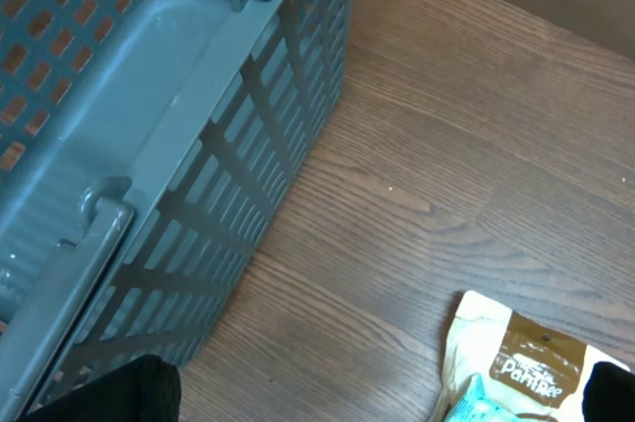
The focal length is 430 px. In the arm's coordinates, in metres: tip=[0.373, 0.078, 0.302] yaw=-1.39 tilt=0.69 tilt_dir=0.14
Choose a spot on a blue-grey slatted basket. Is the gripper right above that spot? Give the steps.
Blue-grey slatted basket: at (147, 100)
Where the gripper would land: (363, 342)
Offset right in the picture ≈ -0.220 m
Offset up in the picture ≈ 0.231 m
Picture right, in the arm's axes = (cos(yaw), sin(yaw)) = (cos(-1.39), sin(-1.39)) = (0.180, -0.984)
Picture up, in the arm's axes = (-sin(yaw), cos(yaw)) = (0.984, 0.180)
Move = offset right · picture right + offset up · picture up = -0.220 · (0.180, -0.984) + 0.231 · (0.984, 0.180) = (0.188, 0.258) m
Goal = tip + move = (0.373, 0.078) + (0.188, 0.258) = (0.561, 0.336) m
Length of the move = √(0.188² + 0.258²) = 0.319 m
Lined up (within 0.02 m)? 0.319 ≥ 0.02, so no
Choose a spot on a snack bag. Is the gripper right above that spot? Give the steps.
Snack bag: at (519, 366)
Where the gripper would land: (363, 342)
Offset right in the picture ≈ 0.129 m
Offset up in the picture ≈ -0.017 m
Picture right, in the arm's axes = (cos(yaw), sin(yaw)) = (cos(-1.39), sin(-1.39)) = (0.180, -0.984)
Picture up, in the arm's axes = (-sin(yaw), cos(yaw)) = (0.984, 0.180)
Move = offset right · picture right + offset up · picture up = 0.129 · (0.180, -0.984) + (-0.017) · (0.984, 0.180) = (0.006, -0.130) m
Goal = tip + move = (0.373, 0.078) + (0.006, -0.130) = (0.379, -0.052) m
Length of the move = √(0.006² + (-0.130)²) = 0.130 m
Lined up (within 0.02 m)? 0.130 ≥ 0.02, so no
